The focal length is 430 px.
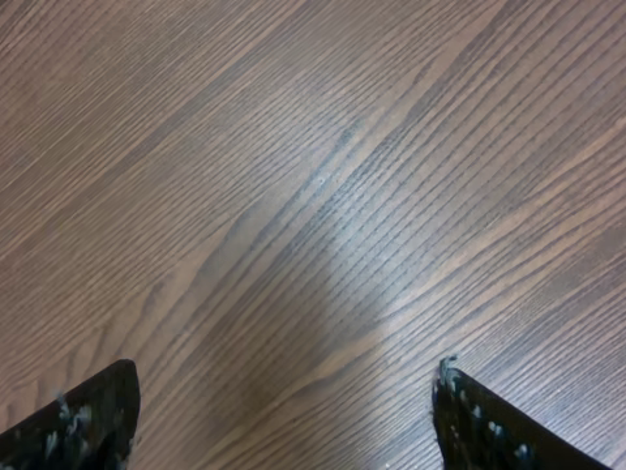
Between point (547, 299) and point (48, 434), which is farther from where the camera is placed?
point (547, 299)

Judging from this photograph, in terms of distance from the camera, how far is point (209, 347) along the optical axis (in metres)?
0.306

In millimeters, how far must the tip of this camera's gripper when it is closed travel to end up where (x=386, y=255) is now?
220

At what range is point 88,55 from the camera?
1.059 ft

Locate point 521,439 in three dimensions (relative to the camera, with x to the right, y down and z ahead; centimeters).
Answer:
(3.1, 3.1, 6.4)

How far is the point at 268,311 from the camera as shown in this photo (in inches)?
12.07

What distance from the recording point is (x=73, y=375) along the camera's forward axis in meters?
0.307

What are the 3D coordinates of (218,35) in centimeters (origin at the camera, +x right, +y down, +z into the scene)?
(-7.3, -15.2, 32.1)

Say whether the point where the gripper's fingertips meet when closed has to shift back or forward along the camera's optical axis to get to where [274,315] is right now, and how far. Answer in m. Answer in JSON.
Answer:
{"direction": "forward", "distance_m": 0.211}

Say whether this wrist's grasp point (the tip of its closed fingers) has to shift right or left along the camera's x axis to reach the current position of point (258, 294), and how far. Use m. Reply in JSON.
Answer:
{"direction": "left", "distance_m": 0.034}

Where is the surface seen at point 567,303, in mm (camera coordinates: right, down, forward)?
(178, 48, 302)

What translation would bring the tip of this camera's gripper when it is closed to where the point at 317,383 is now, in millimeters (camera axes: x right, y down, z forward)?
(8, 72, 207)

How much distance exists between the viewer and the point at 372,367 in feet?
0.991

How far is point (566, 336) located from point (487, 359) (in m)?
0.057

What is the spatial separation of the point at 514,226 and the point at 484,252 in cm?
2.8

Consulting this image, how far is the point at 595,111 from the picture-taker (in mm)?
310

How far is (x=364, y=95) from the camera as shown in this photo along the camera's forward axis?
31.5 centimetres

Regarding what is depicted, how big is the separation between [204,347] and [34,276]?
14.3 centimetres

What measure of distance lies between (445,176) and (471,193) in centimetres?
2.2

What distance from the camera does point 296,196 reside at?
31.1 cm

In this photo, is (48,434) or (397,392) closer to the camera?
(48,434)

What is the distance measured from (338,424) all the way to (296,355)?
5.7 cm

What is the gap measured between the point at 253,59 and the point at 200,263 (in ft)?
0.520

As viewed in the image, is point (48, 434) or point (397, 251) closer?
point (48, 434)

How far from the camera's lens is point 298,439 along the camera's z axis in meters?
0.300
